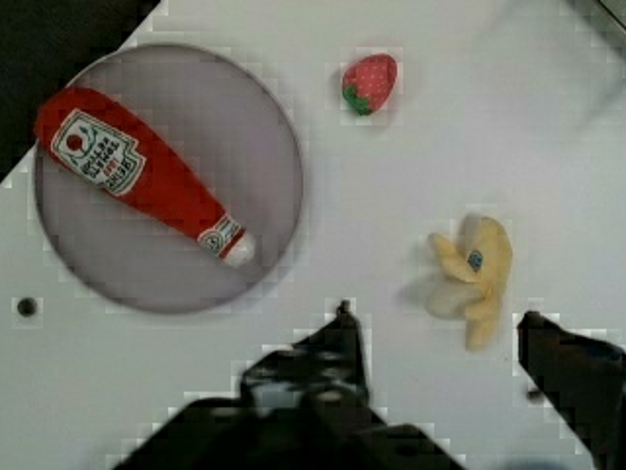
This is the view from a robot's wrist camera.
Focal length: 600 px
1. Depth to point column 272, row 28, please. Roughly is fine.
22 inches
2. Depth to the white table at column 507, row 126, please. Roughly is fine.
22 inches
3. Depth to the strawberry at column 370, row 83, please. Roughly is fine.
21 inches
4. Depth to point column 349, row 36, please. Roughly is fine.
22 inches
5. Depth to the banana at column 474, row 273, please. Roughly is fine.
21 inches
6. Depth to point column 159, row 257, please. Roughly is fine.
22 inches
